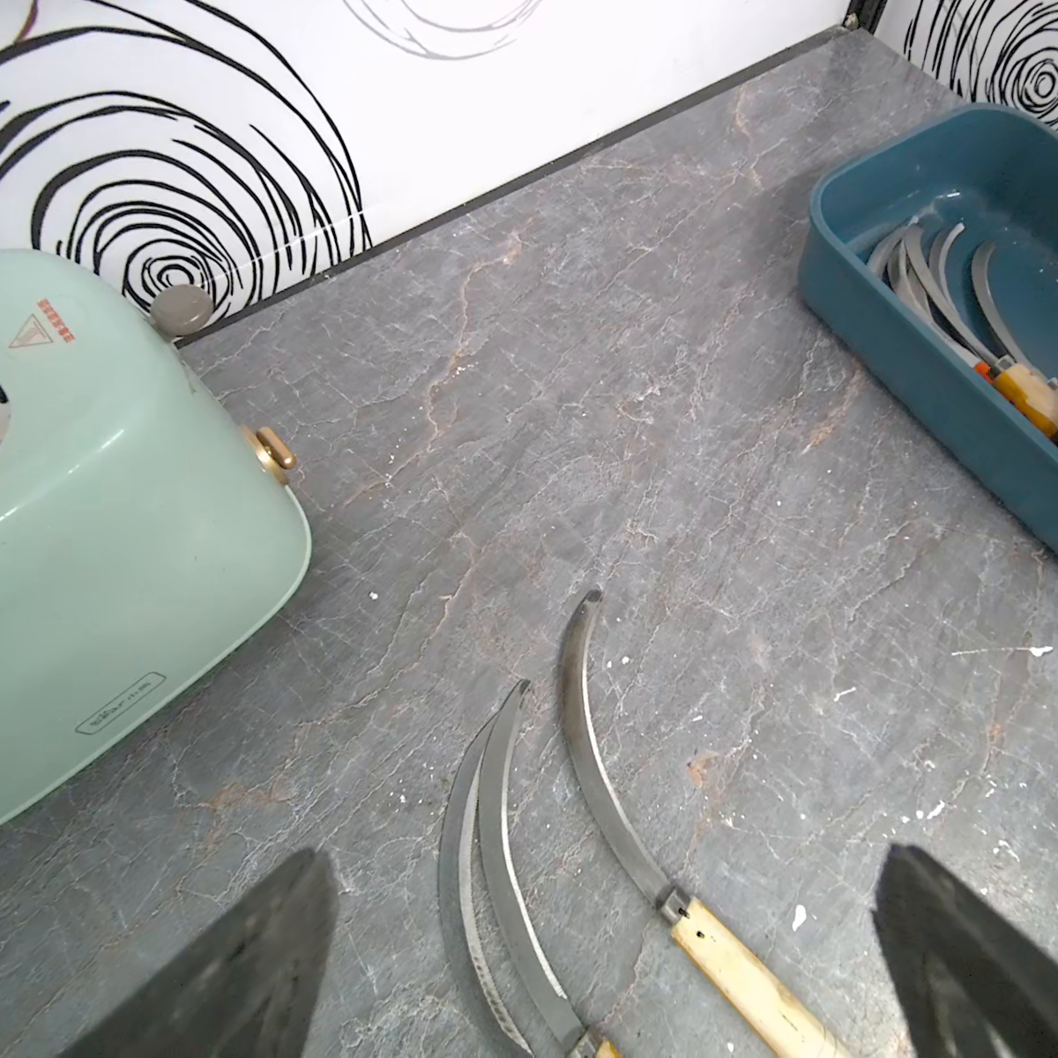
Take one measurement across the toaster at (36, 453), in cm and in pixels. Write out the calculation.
True size ≈ 23.5 cm
Edges: (36, 252), (36, 800)
Size in pixels = 800 - 252 = 548 px
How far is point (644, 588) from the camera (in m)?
0.38
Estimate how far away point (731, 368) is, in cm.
45.0
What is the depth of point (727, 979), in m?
0.28
